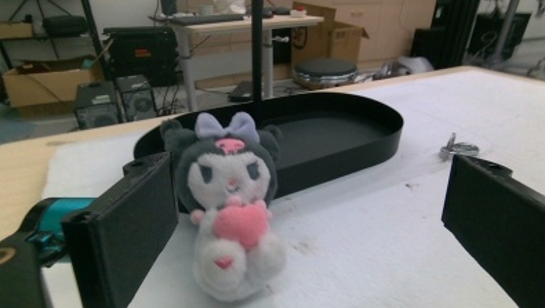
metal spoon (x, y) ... no metal spoon in view
nearer to lens (pixel (491, 250) / the plush toy) ... pixel (491, 250)
